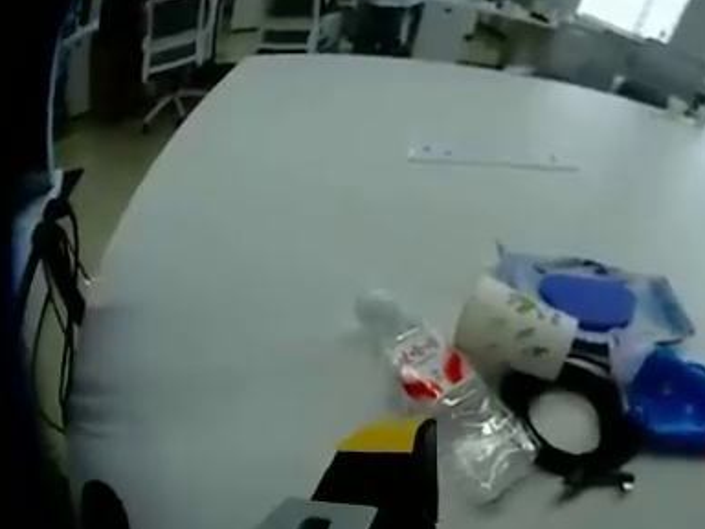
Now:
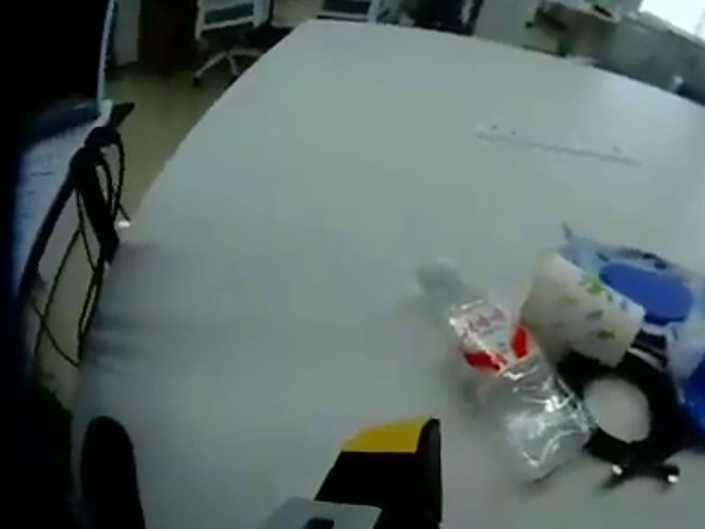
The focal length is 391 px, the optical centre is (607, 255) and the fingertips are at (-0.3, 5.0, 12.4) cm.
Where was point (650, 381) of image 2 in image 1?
[596, 389]
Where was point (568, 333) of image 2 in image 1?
[502, 353]
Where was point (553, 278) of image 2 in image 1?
[482, 300]
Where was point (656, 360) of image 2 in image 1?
[599, 368]
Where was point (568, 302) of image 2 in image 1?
[498, 323]
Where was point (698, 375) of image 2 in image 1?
[641, 380]
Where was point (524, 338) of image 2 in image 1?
[458, 363]
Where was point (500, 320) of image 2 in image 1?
[433, 347]
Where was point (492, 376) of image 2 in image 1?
[430, 404]
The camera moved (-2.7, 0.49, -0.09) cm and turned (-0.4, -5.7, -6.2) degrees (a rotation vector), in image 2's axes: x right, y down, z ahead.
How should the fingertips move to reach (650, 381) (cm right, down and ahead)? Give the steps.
In image 1: (596, 389)
Lens distortion: too large to triangulate
Depth ≈ 32.4 cm
Right of the camera ≈ 3.8 cm
Down from the camera ≈ 10.8 cm
From the fingertips = (right, down, depth) - fingertips = (3.8, 10.8, 32.4) - (-0.3, 5.0, 12.4) = (4.1, 5.8, 20.0) cm
Between the fingers? no
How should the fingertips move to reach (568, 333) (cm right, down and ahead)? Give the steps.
In image 1: (502, 353)
Lens distortion: too large to triangulate
Depth ≈ 26.8 cm
Right of the camera = (x - centre x) × depth / focal length = (568 - 607) × 26.8 / 391 = -2.7 cm
Down from the camera = (y - centre y) × depth / focal length = (333 - 255) × 26.8 / 391 = 5.3 cm
From the fingertips = (right, down, depth) - fingertips = (-2.7, 5.3, 26.8) - (-0.3, 5.0, 12.4) = (-2.4, 0.3, 14.4) cm
Between the fingers? no
